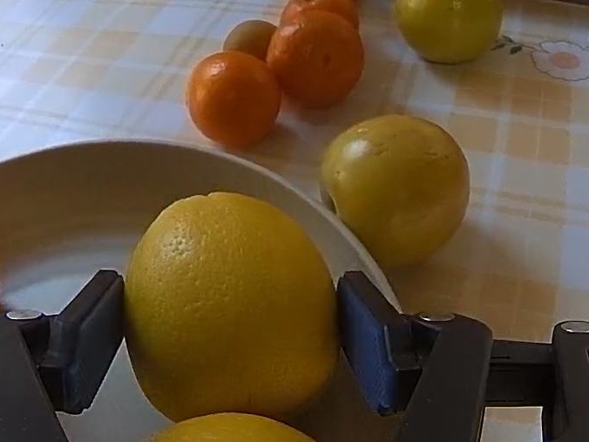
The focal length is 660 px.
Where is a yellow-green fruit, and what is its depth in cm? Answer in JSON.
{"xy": [394, 175], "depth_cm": 18.4}
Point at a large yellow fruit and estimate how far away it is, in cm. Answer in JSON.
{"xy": [229, 289], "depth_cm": 12.3}
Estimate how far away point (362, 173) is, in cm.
18.9
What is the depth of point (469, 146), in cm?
23.8
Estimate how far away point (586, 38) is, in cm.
27.5
